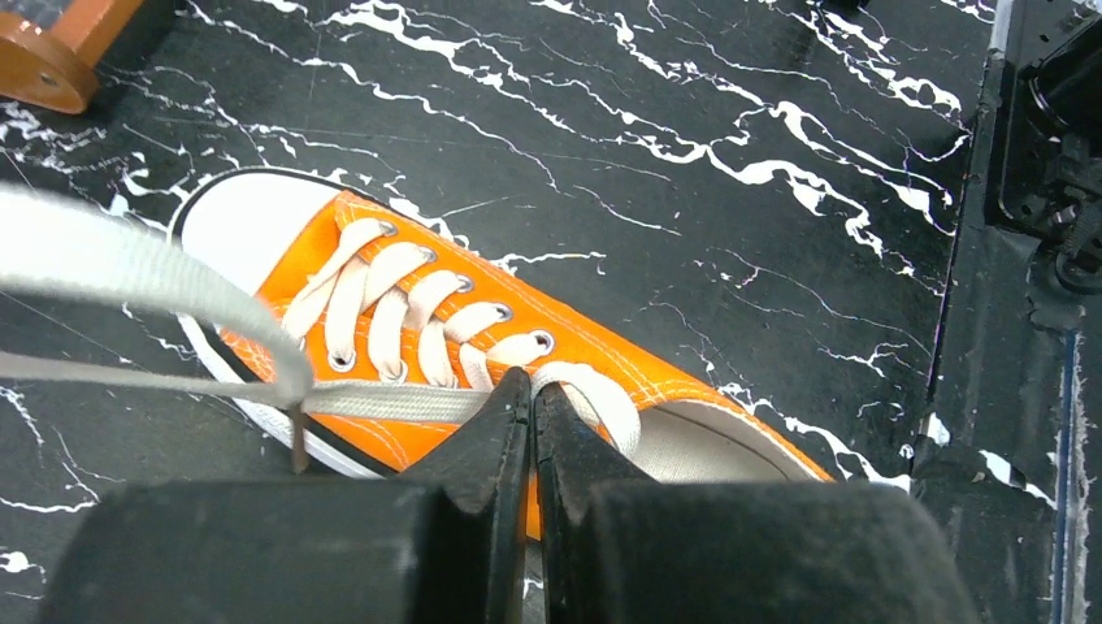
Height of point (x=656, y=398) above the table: 3 in
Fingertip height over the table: 3 in
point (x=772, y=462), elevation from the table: 2 in
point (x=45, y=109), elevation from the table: 0 in
